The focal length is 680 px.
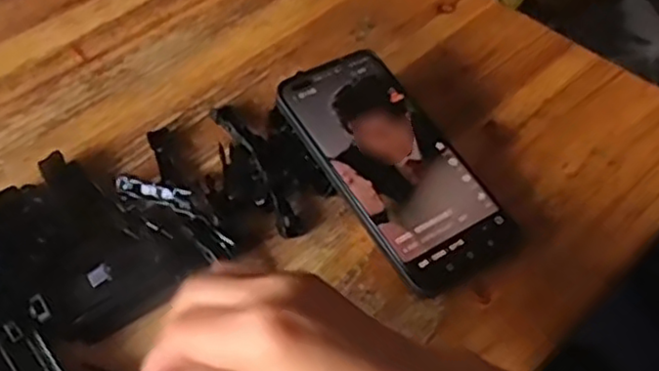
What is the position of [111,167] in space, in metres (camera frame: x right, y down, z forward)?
(-0.140, -0.012, 0.436)

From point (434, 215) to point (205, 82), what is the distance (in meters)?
0.20

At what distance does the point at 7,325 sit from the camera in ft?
1.11

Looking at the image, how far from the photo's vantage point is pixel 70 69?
1.633 ft

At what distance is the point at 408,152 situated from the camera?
16.31 inches

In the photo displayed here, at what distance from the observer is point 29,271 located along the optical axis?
36.4cm

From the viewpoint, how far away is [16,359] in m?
0.33

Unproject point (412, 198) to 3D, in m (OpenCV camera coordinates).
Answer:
(0.049, 0.008, 0.398)

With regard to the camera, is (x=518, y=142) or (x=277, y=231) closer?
(x=277, y=231)

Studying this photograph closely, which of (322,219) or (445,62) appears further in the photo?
(445,62)

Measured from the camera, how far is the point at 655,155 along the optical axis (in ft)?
1.47

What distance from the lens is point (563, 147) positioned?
44.6cm

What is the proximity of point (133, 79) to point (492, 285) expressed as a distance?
292 millimetres

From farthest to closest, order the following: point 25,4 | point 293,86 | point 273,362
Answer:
point 25,4
point 293,86
point 273,362

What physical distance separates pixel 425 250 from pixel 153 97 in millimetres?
231

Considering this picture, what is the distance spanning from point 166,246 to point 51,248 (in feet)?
0.21

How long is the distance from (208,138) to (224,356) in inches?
8.86

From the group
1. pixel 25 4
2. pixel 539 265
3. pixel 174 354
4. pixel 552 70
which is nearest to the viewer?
pixel 174 354

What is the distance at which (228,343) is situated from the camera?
0.25 meters

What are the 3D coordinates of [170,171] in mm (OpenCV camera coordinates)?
(-102, -9, 436)

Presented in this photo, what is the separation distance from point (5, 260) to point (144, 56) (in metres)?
0.20

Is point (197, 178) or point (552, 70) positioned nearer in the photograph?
point (197, 178)

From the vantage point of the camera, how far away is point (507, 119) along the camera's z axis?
1.545 ft
